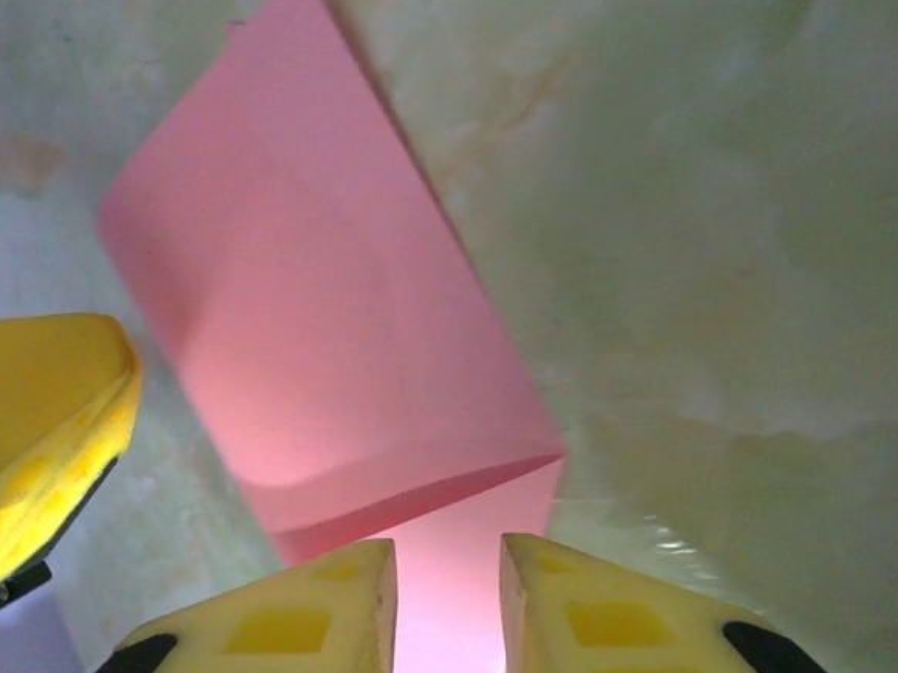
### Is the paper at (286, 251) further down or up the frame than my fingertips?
up

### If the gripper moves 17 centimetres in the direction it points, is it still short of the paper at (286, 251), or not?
nope

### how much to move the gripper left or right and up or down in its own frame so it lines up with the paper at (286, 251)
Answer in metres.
left: 0.037 metres; up: 0.029 metres

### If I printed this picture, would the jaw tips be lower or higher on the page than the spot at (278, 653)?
higher

